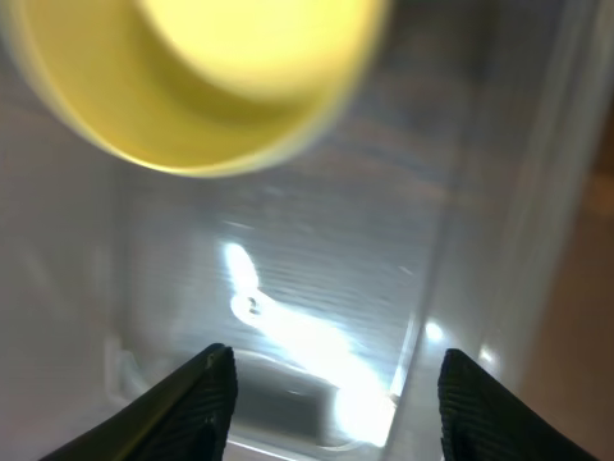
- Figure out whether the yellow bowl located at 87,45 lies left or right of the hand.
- Pretty sure it's left.
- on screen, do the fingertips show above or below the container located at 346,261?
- The fingertips appear below the container located at 346,261 in the 2D image.
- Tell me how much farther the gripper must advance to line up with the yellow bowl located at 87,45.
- Close to 77 mm.
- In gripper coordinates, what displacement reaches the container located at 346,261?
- Go 5 mm to the right, 21 mm down and 93 mm forward.
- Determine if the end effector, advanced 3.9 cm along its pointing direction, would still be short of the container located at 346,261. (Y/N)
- Y
